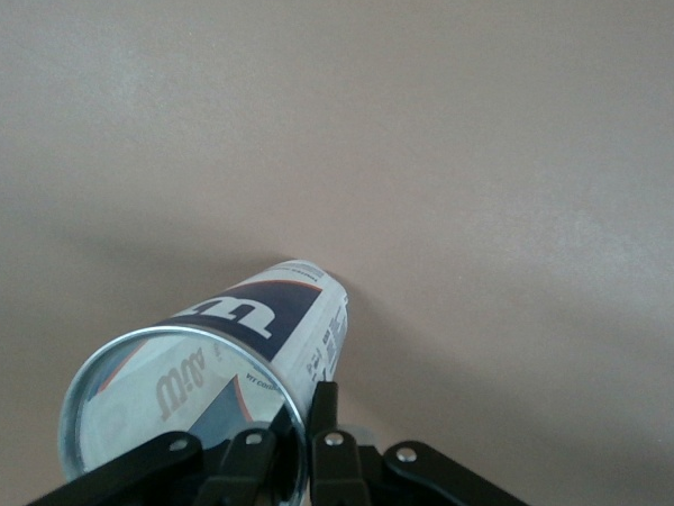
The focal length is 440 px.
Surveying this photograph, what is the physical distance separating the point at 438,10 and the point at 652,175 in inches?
7.96

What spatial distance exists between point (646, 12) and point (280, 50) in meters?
0.270

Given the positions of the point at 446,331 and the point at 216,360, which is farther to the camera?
the point at 446,331

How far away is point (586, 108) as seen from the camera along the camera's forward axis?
0.323 meters

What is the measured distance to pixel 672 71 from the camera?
319 mm

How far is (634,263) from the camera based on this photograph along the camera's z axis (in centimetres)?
32.8

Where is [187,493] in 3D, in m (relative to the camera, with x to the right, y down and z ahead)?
(-0.037, 0.060, 0.107)

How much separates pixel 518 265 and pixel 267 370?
0.262 m

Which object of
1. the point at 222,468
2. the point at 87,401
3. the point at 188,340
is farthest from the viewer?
the point at 188,340

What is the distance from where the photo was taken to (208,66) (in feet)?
1.104

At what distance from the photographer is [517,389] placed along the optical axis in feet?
1.107

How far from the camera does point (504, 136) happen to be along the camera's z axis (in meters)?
0.328

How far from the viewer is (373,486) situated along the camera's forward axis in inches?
4.21

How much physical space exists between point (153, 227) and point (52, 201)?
0.086m

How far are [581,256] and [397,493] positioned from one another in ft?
0.944

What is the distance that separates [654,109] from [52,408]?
0.530m

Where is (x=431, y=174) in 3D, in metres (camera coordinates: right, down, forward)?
(0.072, -0.059, 0.332)

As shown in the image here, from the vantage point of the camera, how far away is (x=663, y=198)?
0.324 metres

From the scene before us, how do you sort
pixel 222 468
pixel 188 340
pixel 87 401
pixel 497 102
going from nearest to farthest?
pixel 222 468 < pixel 87 401 < pixel 188 340 < pixel 497 102

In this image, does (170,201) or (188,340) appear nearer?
(188,340)

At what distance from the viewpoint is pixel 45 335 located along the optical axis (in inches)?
14.00

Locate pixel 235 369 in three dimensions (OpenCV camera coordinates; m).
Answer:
(-0.050, 0.057, 0.213)

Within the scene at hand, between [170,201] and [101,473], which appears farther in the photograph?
[170,201]
